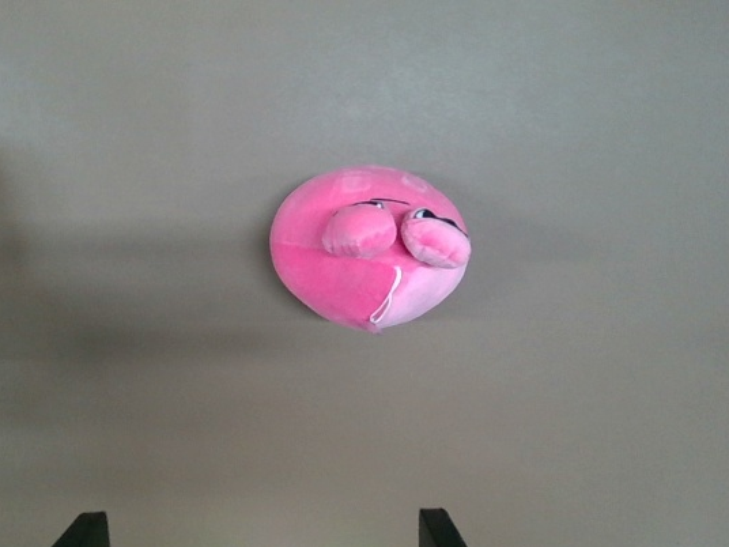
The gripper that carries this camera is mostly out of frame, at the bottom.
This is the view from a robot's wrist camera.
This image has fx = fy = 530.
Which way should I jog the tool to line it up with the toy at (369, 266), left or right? Right, that's it.
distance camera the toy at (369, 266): Depth: 437 millimetres.
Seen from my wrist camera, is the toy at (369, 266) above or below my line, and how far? Go 79 millimetres up.
